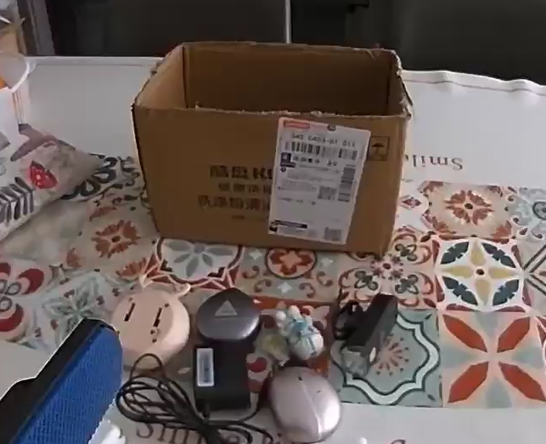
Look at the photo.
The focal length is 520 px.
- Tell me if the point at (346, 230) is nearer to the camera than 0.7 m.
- yes
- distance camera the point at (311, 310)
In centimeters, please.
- About 46.4 cm.
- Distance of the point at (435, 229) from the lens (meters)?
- Maybe 0.531 m.
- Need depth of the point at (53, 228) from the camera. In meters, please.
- Approximately 0.556 m.
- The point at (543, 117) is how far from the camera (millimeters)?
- 696 mm.
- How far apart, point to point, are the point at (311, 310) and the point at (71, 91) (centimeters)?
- Just about 58.0 cm.
